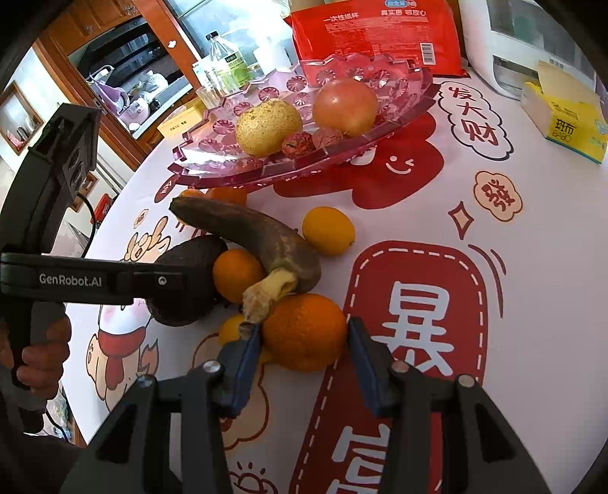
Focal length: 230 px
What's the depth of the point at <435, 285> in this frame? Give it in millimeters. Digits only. 129
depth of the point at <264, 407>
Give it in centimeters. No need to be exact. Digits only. 13
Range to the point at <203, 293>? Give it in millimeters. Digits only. 151
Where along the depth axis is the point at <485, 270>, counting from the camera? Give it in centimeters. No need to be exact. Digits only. 12
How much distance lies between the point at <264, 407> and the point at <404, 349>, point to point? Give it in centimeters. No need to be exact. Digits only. 9
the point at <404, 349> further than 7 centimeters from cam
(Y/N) Y
